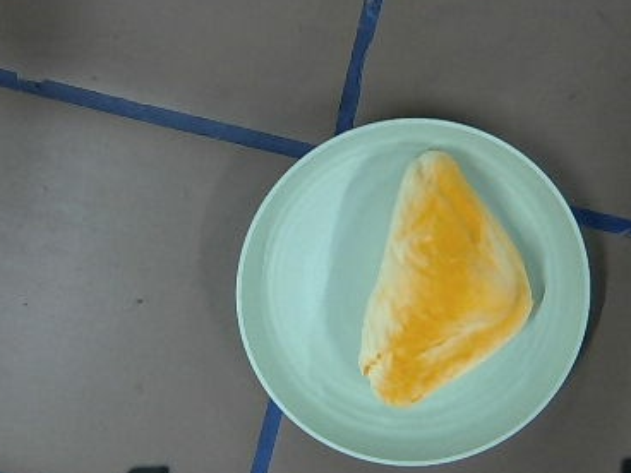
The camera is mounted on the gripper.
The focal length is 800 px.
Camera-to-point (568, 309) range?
18.1 in
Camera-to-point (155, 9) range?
17.8 in
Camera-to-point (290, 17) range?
17.7 in
